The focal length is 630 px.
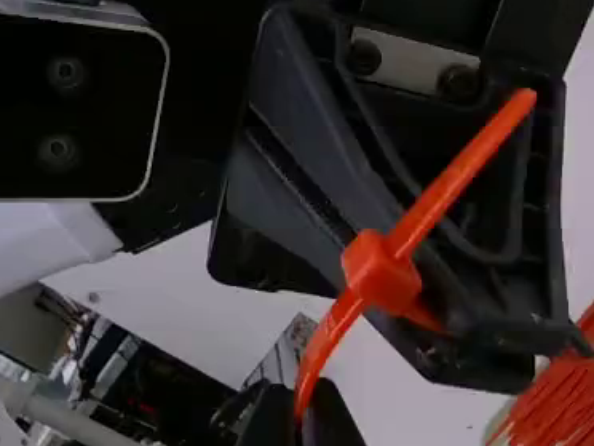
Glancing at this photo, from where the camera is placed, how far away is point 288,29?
0.392ft

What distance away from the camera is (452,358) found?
0.261 feet

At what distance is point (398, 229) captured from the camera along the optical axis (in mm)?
83

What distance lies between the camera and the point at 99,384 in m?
1.827

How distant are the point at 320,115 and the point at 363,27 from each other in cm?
2.9

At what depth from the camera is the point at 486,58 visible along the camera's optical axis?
13.0cm

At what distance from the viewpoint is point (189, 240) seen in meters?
0.868

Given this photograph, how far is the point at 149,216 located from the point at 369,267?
0.572ft

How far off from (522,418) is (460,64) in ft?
1.437

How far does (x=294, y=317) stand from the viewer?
92.6 centimetres

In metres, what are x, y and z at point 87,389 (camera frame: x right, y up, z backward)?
(-0.612, -0.482, -1.849)

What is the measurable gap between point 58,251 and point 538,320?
0.732ft

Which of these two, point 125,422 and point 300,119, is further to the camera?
point 125,422

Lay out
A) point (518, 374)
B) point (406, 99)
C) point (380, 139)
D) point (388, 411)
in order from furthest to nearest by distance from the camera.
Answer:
point (388, 411)
point (406, 99)
point (380, 139)
point (518, 374)

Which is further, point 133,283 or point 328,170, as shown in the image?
point 133,283

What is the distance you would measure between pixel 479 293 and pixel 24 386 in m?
1.213

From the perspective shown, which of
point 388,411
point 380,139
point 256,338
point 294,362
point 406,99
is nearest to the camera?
point 380,139

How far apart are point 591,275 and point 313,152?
1.574ft

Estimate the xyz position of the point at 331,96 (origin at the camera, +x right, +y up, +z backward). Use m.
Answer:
(0.006, 0.022, -0.108)

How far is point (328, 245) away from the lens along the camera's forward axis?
10.4 cm

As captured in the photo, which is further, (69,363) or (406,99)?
(69,363)

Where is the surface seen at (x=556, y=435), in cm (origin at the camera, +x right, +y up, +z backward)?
(19.0, -15.5, -46.5)

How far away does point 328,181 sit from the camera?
0.104m
